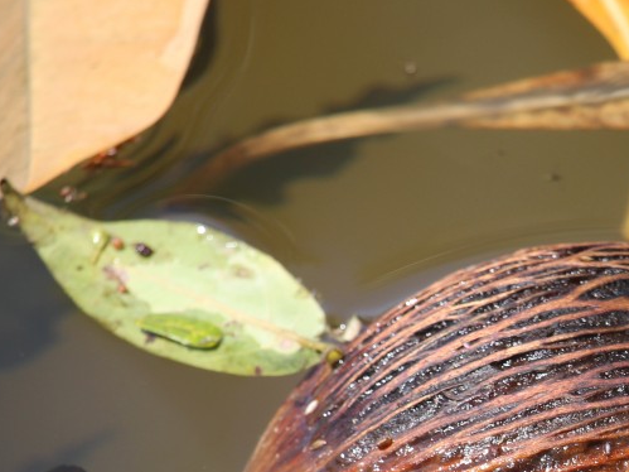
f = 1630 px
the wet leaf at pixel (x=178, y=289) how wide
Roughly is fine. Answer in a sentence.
The width across the wet leaf at pixel (x=178, y=289) works out to 0.02 m.
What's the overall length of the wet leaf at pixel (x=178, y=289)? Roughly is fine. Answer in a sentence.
The real-world length of the wet leaf at pixel (x=178, y=289) comes to approximately 0.05 m.
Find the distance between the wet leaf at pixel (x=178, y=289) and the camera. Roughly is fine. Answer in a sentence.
The depth at the wet leaf at pixel (x=178, y=289) is 0.24 m.
